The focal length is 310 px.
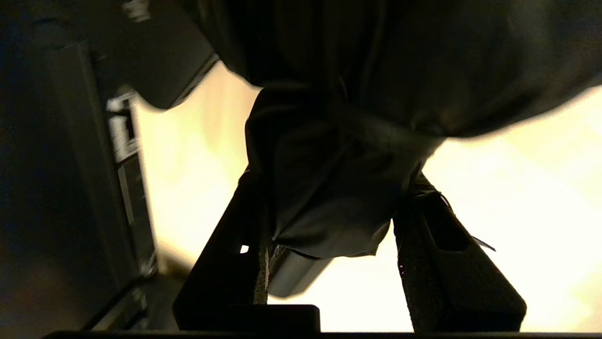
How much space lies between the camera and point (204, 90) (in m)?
0.186

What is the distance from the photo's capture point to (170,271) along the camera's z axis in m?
0.297

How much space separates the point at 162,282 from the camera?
0.965 ft

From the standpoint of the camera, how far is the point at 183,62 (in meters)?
0.156

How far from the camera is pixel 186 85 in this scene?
0.162 m
